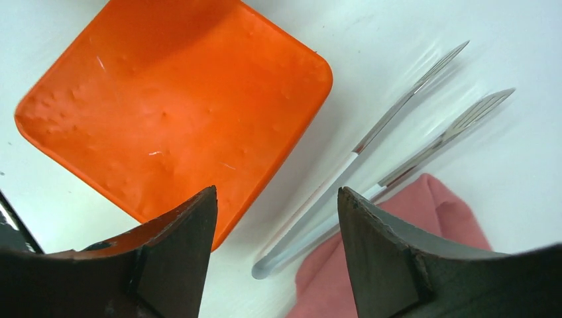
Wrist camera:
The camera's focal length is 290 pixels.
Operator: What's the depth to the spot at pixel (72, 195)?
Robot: 27.7 cm
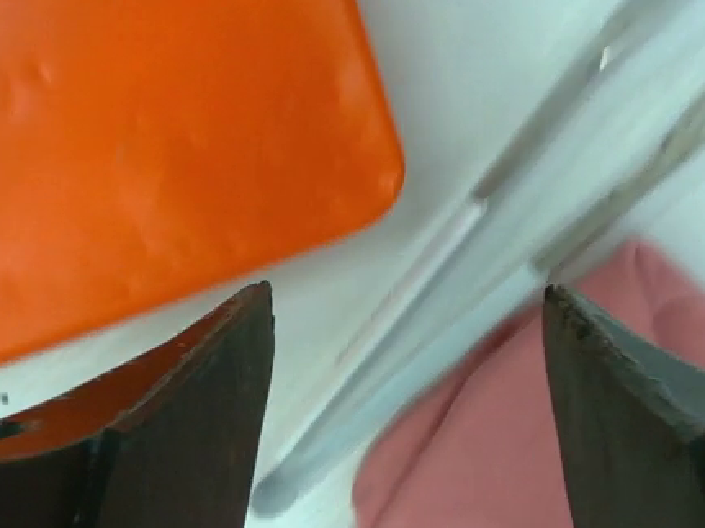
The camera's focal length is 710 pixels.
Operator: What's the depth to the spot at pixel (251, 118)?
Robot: 21.4 cm
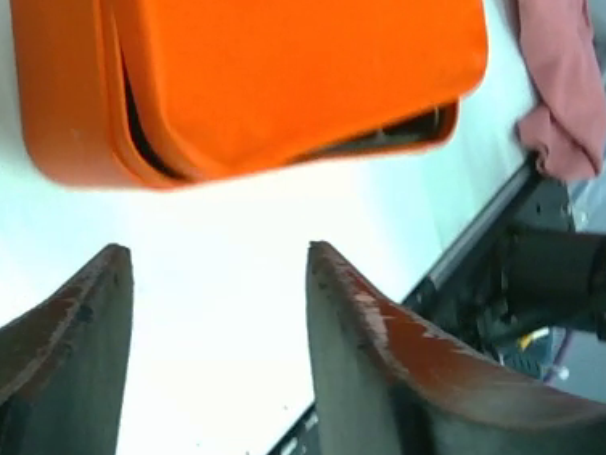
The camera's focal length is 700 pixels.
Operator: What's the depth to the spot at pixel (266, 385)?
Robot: 32.2 cm
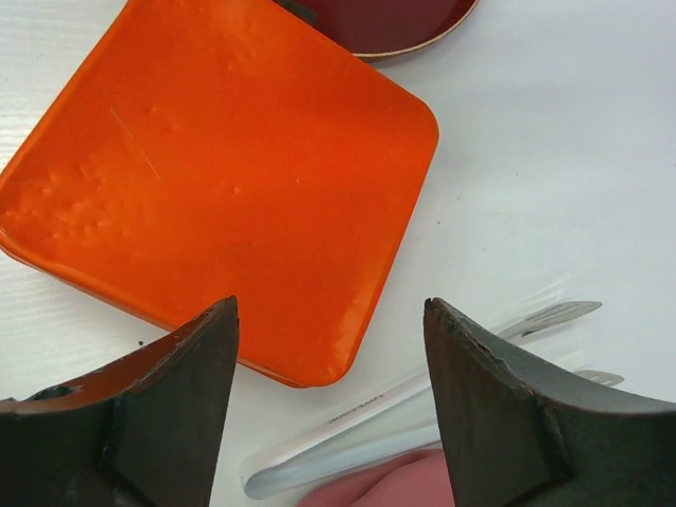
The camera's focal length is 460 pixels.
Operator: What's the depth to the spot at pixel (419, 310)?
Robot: 33.4 cm
